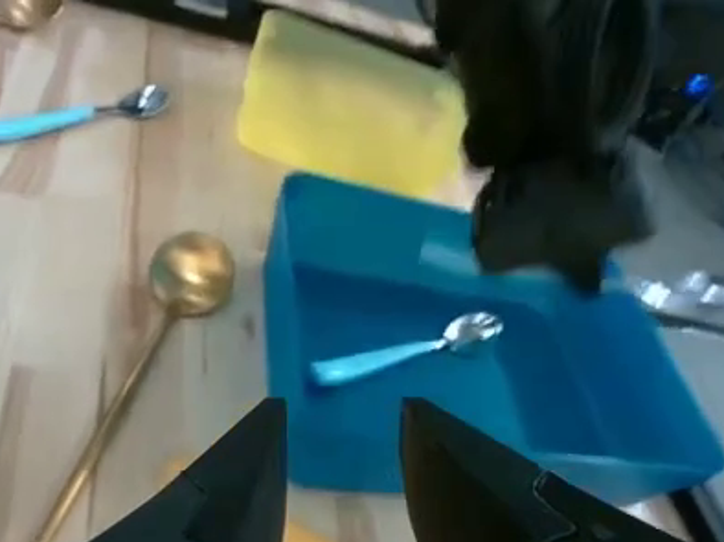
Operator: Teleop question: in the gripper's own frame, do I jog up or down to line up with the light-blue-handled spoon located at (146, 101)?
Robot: It's up in the gripper's frame.
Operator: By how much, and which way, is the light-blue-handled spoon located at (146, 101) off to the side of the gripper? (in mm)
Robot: 131 millimeters left.
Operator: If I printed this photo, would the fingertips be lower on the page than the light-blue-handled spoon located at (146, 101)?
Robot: Yes.
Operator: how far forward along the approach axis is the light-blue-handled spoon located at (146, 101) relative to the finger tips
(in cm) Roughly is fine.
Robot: Roughly 40 centimeters ahead of the tips.
